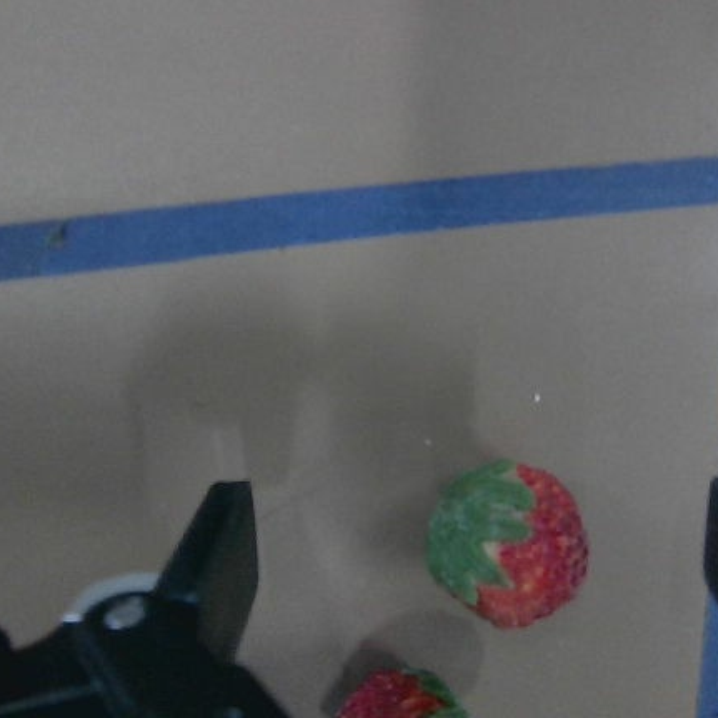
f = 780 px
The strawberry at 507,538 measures 3.1 cm across.
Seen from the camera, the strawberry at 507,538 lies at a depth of 14.8 cm.
